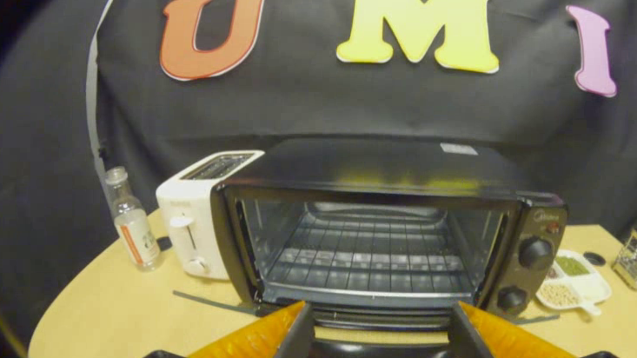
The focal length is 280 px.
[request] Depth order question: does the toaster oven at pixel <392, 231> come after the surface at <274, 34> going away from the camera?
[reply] No
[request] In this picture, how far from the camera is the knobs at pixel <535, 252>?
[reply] The knobs at pixel <535, 252> sits about 7.4 in away.
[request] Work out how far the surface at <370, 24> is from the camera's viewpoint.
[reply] The camera is 20.1 in from the surface at <370, 24>.
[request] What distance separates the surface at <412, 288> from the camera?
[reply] Depth: 11.6 in.
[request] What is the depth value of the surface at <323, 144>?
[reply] That's 16.3 in.
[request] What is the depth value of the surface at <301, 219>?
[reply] I'd say 18.1 in.
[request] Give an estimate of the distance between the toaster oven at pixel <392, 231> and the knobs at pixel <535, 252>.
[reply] roughly 9.7 in
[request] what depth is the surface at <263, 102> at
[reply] Approximately 23.1 in.
